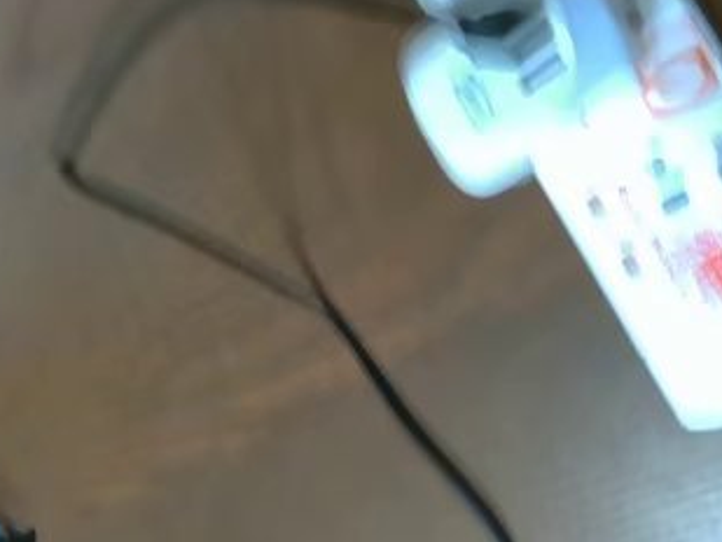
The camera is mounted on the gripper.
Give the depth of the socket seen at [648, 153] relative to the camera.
22.8cm
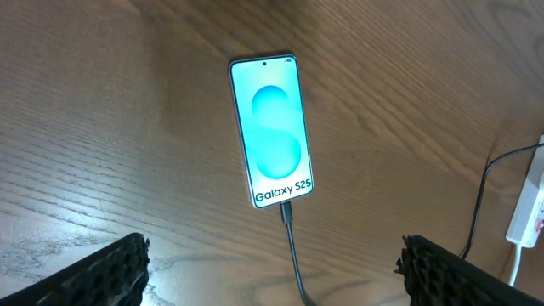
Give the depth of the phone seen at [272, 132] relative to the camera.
27.4cm
